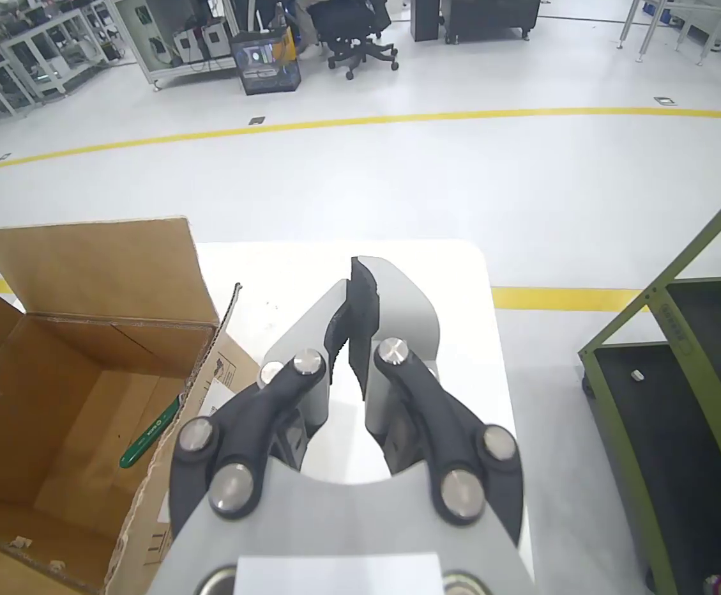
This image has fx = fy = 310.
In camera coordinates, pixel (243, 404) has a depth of 0.08 m.
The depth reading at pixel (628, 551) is 0.72 m.
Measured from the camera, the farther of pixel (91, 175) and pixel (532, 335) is pixel (91, 175).
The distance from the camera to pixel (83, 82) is 3.52 m.
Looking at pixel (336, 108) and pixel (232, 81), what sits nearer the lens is pixel (336, 108).
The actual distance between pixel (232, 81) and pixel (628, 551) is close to 4.10 m.
